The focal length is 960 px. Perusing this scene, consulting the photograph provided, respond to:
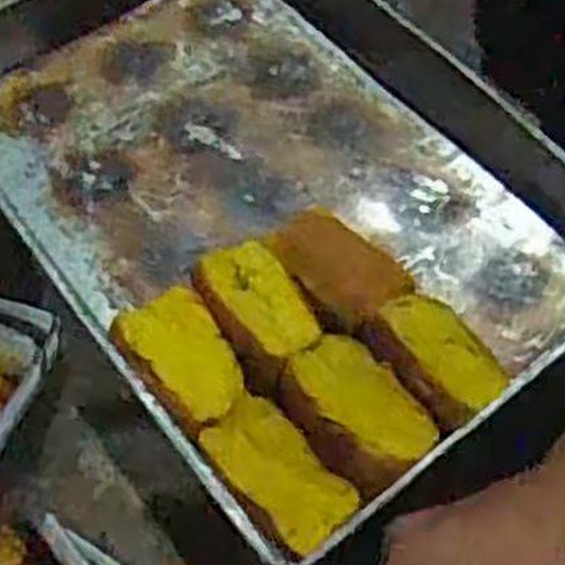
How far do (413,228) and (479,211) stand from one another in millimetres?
62

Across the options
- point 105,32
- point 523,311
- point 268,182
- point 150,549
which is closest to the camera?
point 150,549

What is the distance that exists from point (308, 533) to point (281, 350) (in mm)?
144

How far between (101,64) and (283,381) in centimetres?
39.8

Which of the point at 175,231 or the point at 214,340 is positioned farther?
the point at 175,231

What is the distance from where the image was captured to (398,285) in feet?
2.57

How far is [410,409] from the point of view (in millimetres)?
727

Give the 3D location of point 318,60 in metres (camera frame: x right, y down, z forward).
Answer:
(0.036, -0.220, 0.939)

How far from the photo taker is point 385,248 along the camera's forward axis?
825mm

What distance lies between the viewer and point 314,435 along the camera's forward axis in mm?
718

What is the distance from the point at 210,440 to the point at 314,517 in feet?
0.31

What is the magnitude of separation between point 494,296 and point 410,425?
5.78 inches

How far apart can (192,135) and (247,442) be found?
12.43 inches

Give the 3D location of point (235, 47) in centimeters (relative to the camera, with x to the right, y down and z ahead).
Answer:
(-4.8, -23.7, 95.7)

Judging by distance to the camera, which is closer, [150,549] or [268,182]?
[150,549]

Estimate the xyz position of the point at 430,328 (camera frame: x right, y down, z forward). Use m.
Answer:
(0.117, 0.036, 0.766)

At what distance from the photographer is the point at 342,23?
935mm

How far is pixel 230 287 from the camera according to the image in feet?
2.54

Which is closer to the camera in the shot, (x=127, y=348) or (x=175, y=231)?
(x=127, y=348)

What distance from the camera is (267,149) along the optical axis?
89.2 centimetres

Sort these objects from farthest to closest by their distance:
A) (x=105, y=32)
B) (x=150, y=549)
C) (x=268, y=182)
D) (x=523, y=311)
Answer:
(x=105, y=32), (x=268, y=182), (x=523, y=311), (x=150, y=549)

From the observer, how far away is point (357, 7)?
3.040 feet

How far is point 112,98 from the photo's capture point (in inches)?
36.30
